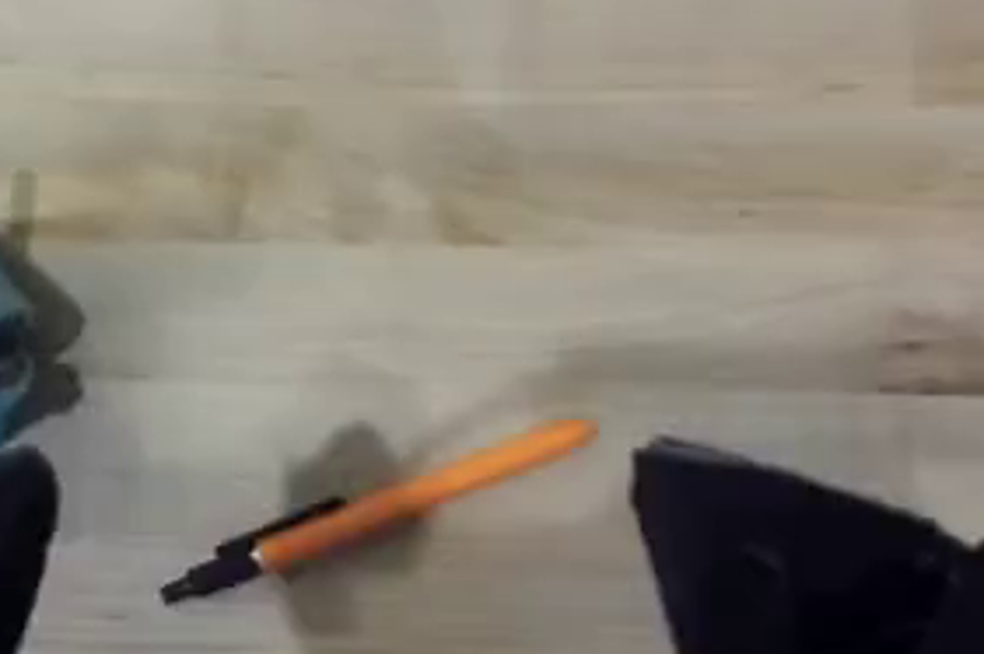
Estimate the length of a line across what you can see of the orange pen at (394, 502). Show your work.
Actual span ~ 14.4 cm
Opposite edges: (163, 589), (593, 428)
Span in pixels = sqrt((593 - 163)**2 + (589 - 428)**2) = 459 px
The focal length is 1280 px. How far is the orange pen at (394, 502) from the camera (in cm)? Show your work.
Distance = focal length * actual span / span in pixels = 1280 * 14.4 / 459 = 40.2 cm
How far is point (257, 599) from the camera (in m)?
0.410
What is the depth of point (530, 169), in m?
0.411
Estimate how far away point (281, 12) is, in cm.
42.4
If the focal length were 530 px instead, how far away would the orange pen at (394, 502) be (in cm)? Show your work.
Distance = focal length * actual span / span in pixels = 530 * 14.4 / 459 = 16.6 cm
